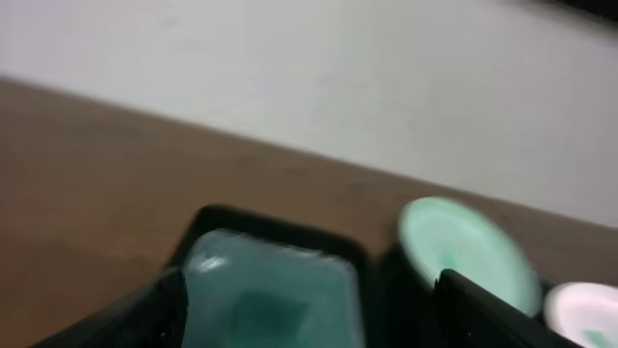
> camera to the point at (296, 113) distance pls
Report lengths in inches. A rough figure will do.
about 24 inches
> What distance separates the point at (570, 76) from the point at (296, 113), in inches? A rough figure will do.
about 21 inches
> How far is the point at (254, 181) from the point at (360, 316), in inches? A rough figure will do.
about 10 inches
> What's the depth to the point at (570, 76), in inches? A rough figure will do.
about 24 inches
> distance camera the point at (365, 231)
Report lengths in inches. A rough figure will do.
about 18 inches
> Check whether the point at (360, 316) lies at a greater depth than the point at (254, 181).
no
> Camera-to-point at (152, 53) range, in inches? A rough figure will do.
about 21 inches
